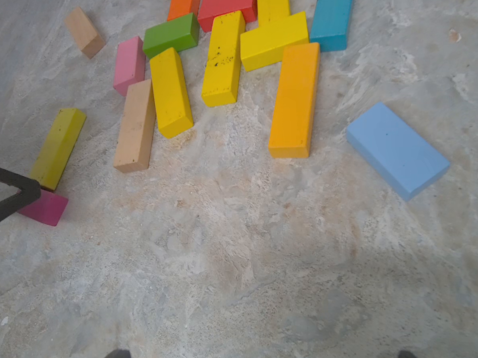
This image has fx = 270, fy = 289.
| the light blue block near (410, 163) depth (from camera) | 0.166 m |
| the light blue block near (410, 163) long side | 0.061 m |
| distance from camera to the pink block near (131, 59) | 0.301 m |
